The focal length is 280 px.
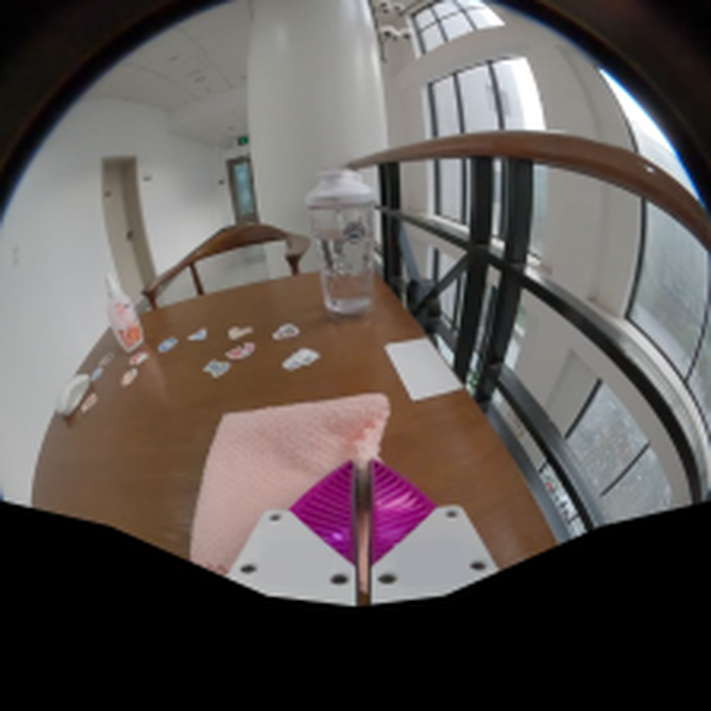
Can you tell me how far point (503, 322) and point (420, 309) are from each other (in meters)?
0.322

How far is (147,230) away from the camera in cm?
267.0

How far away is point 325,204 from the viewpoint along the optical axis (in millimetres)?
295

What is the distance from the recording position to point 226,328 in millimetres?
416

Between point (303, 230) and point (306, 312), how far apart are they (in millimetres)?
1188

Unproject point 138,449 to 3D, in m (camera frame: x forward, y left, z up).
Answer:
(0.221, 0.243, -0.105)

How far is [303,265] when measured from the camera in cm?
170.8

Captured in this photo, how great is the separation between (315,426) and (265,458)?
0.152ft

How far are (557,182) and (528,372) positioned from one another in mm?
2355

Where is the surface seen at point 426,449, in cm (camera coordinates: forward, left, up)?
(22.2, -6.0, -8.0)

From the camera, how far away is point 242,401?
0.281 metres

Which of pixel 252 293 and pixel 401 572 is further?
pixel 252 293

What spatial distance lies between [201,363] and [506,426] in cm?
54.0

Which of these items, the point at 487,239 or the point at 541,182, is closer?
the point at 487,239

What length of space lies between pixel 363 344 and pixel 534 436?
280 millimetres

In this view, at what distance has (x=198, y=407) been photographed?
27.4 centimetres

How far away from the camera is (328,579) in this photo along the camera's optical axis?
0.199 ft

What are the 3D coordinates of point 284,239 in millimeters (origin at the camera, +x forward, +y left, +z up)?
(1038, 293, 468)

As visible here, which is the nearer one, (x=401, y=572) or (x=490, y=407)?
(x=401, y=572)

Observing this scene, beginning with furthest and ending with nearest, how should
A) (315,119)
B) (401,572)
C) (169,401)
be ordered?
(315,119), (169,401), (401,572)

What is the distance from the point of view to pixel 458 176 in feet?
13.996

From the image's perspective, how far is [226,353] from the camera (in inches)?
14.01

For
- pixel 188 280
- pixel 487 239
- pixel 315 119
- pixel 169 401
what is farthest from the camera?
pixel 188 280
